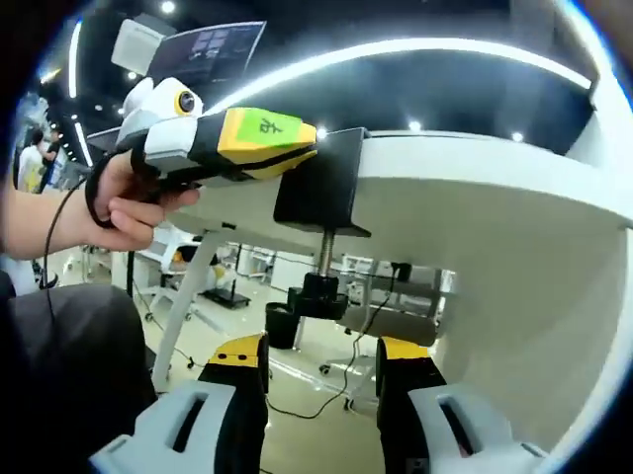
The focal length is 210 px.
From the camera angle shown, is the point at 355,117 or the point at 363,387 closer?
the point at 363,387

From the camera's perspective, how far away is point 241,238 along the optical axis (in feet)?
2.06

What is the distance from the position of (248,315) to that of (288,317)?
0.73m

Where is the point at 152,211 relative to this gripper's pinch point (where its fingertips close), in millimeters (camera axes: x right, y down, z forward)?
(-161, -77, 6)

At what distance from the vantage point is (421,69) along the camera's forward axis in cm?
165.9

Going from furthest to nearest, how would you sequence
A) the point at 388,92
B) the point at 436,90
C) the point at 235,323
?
the point at 388,92, the point at 436,90, the point at 235,323

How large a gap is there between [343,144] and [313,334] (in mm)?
1809

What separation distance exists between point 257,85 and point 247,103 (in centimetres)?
97.1

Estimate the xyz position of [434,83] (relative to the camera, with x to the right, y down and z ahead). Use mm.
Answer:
(1345, -1905, 1793)

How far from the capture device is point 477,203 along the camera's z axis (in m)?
0.09

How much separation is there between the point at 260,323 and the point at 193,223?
4.665ft

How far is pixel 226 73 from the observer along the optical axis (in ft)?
1.88

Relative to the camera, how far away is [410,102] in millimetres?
2256

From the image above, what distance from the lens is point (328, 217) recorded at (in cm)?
10.1

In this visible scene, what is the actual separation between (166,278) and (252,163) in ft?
5.93

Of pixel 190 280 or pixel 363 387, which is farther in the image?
pixel 363 387

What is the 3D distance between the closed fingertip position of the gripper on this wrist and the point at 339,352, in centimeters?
149.1

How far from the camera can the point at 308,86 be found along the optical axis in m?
2.39

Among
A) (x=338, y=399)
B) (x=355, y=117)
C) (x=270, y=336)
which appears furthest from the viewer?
(x=355, y=117)

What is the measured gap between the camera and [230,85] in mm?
2320

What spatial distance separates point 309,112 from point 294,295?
3524 mm

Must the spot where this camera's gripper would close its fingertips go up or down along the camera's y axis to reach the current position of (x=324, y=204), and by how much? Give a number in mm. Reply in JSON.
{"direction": "up", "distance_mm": 71}

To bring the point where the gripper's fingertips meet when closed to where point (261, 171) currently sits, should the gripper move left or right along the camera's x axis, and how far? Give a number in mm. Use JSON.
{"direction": "left", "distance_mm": 49}

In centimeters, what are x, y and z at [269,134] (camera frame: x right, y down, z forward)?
(-2.7, -5.0, 9.0)

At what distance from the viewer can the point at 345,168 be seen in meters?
0.10

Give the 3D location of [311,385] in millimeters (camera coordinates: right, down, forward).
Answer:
(-78, 778, 886)

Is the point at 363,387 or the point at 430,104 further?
the point at 430,104
